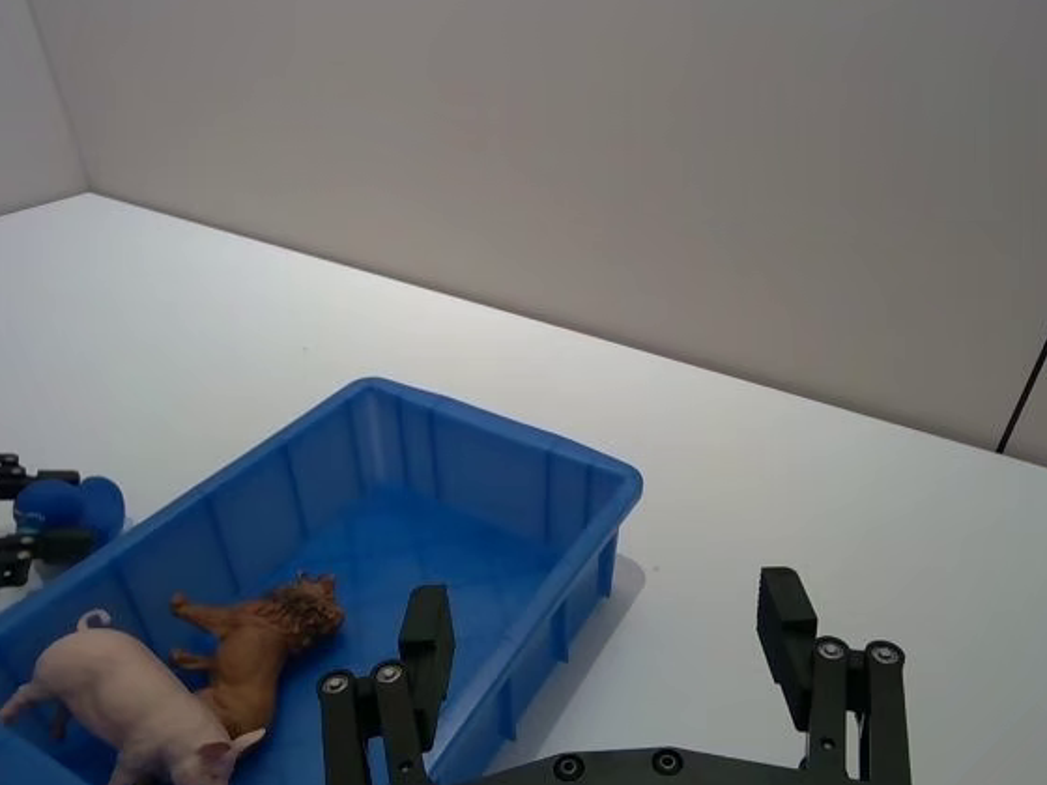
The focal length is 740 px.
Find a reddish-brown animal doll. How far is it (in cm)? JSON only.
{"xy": [260, 632], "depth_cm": 31.7}
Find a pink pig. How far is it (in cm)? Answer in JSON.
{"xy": [111, 681], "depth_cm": 26.6}
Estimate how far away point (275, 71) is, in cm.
62.9
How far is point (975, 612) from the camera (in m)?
0.39
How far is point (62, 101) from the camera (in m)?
0.78
